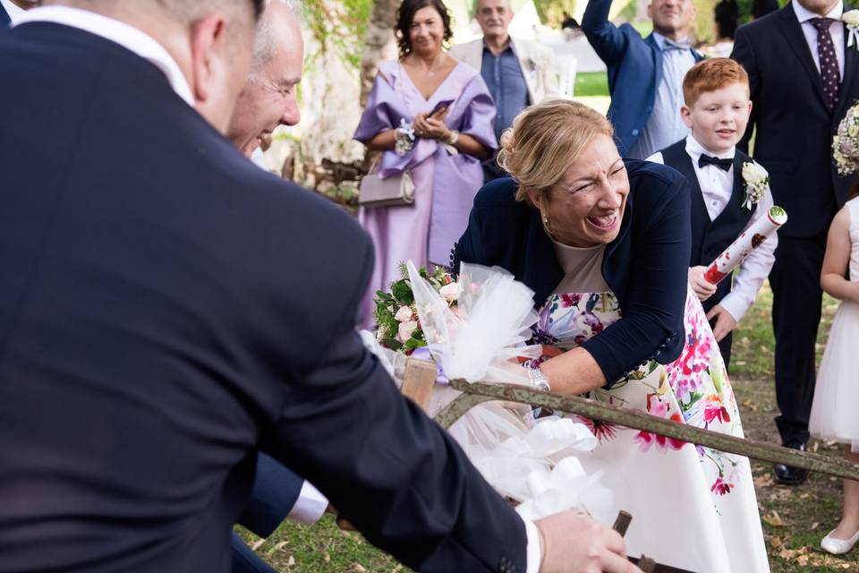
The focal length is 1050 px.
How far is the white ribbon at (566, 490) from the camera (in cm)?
201.6
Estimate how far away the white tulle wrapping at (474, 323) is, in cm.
253.1
